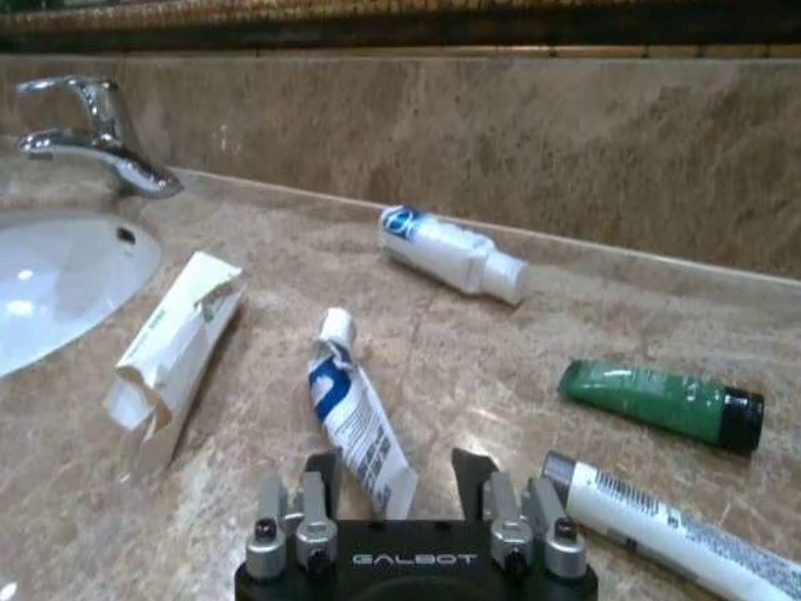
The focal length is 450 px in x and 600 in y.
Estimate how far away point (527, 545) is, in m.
0.126
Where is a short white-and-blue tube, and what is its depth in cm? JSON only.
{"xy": [454, 254], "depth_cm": 34.5}
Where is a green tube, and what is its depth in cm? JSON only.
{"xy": [661, 401], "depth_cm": 24.3}
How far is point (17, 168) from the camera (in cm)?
76.7
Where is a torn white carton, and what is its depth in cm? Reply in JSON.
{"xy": [173, 354], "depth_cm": 27.3}
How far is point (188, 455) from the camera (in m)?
0.274
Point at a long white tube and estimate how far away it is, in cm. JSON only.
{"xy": [683, 538], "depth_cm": 19.2}
